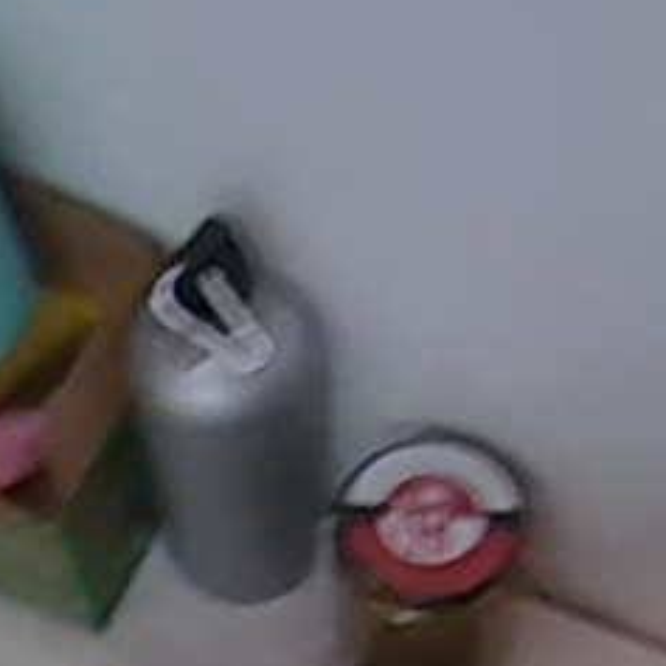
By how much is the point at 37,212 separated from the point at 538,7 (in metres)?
0.306

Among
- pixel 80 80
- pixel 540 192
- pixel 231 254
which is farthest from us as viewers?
pixel 80 80

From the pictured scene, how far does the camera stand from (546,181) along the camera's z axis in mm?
963

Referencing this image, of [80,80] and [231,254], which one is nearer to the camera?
[231,254]

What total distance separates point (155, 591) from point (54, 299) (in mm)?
145

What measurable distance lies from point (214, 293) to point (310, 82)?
1.442 feet

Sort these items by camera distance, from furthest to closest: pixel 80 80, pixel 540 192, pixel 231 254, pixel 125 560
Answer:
1. pixel 80 80
2. pixel 540 192
3. pixel 125 560
4. pixel 231 254

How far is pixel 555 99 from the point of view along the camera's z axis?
914 millimetres

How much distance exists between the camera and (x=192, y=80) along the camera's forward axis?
3.525 feet

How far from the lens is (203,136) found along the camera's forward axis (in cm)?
109.9

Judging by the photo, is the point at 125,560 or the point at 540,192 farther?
the point at 540,192

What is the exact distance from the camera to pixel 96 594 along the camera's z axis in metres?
0.726

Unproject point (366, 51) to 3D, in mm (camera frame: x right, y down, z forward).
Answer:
(19, -162, 979)

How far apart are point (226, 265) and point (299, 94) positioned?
0.440 m

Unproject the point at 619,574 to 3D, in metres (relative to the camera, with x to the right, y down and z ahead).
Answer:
(0.129, 0.109, 0.753)

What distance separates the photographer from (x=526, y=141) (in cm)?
95.5

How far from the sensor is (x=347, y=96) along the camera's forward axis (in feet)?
3.323

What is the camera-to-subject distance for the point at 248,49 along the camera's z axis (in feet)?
3.373

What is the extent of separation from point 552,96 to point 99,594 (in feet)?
1.233

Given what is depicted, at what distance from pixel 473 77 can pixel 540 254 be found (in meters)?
0.123

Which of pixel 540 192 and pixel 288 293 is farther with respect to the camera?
pixel 540 192

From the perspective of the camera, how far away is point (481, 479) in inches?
26.05

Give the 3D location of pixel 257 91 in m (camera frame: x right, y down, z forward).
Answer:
(-0.047, -0.150, 1.048)
